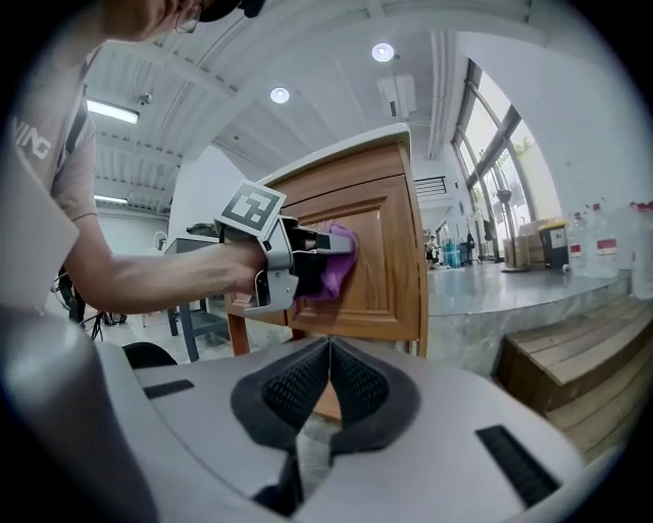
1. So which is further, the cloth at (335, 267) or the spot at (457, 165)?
The spot at (457, 165), by depth.
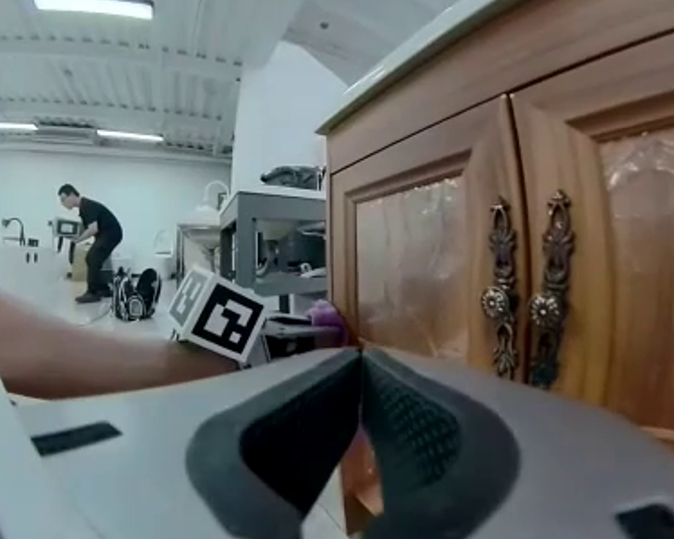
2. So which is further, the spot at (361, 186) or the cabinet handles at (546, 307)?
The spot at (361, 186), by depth.
